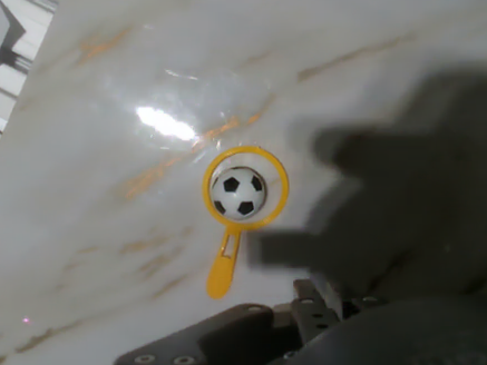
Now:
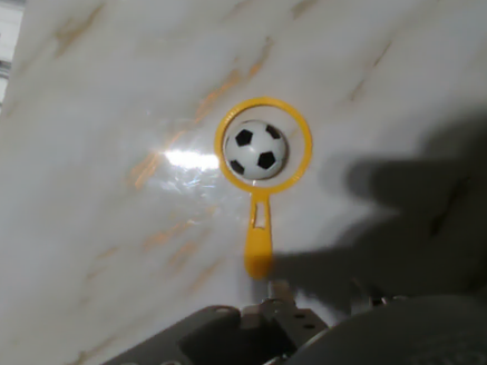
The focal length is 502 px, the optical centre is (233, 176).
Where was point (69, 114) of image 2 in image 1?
[79, 120]
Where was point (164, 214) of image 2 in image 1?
[146, 227]
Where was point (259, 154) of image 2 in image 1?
[240, 201]
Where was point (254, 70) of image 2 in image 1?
[252, 119]
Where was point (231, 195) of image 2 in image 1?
[210, 221]
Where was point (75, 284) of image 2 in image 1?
[55, 271]
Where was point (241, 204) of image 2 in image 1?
[216, 230]
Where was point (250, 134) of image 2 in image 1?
[237, 182]
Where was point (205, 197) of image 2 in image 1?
[187, 218]
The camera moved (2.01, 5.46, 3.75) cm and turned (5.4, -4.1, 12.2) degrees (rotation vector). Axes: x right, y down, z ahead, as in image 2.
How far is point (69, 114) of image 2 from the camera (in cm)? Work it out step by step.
In image 1: (79, 120)
Lens distortion: small
Corrected for the turn = (79, 120) rotated by (-5.4, 4.1, -12.2) degrees = (115, 197)
Parallax in y = 197 - 114 = 83 px
Pixels from centre = 197 - 176 = 21 px
Depth = (focal length * move down - pixels from centre * move ahead) / parallax = (502 * 5.46 - 21 * 3.75) / 83 = (2740.92 - 78.75) / 83 = 2662.17 / 83 = 32.1 cm
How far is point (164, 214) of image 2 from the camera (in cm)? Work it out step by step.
In image 1: (146, 227)
Lens distortion: small
Corrected for the turn = (146, 227) rotated by (-5.4, 4.1, -12.2) degrees = (199, 288)
Parallax in y = 288 - 214 = 74 px
Pixels from centre = 288 - 176 = 112 px
Depth = (focal length * move down - pixels from centre * move ahead) / parallax = (502 * 5.46 - 112 * 3.75) / 74 = (2740.92 - 420) / 74 = 2320.92 / 74 = 31.4 cm
